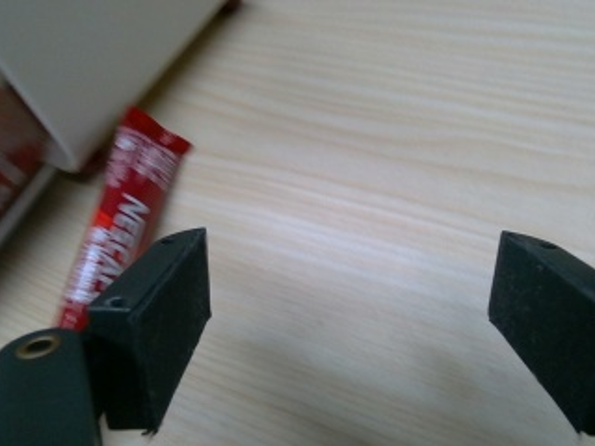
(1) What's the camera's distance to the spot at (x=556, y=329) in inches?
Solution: 2.8
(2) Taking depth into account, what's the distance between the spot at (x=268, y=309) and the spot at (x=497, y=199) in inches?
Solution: 3.5
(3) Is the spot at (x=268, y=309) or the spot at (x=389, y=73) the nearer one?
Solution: spot at (x=268, y=309)
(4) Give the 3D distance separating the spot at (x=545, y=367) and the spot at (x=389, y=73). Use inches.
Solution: 5.8
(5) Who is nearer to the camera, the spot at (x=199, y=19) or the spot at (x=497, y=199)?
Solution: spot at (x=497, y=199)
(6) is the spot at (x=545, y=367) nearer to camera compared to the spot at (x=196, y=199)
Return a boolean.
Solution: True
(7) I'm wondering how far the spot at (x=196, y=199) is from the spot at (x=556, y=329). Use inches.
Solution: 4.7
